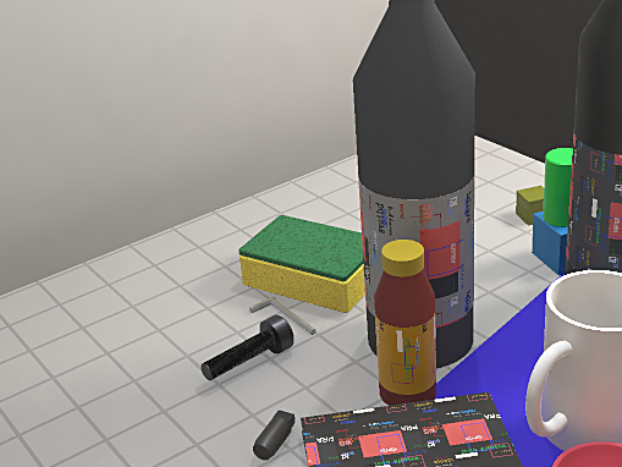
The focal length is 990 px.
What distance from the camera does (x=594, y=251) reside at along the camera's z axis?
80.5cm

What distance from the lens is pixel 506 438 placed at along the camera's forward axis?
699 millimetres

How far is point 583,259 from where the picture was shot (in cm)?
81.8

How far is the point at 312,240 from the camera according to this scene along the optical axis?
2.983 feet

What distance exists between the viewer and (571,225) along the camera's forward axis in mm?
825

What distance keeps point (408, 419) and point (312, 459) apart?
0.260 ft

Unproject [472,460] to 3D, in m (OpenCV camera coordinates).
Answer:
(0.111, 0.156, 0.682)

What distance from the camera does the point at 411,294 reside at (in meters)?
0.707

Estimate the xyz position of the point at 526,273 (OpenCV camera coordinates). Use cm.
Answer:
(19.6, 3.6, 90.7)

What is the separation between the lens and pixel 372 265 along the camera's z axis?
2.531ft

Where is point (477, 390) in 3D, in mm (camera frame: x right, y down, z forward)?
(129, 122, 767)

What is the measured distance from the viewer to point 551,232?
35.08 inches

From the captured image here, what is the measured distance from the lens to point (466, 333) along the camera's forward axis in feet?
2.617

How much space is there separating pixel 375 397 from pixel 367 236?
126 millimetres
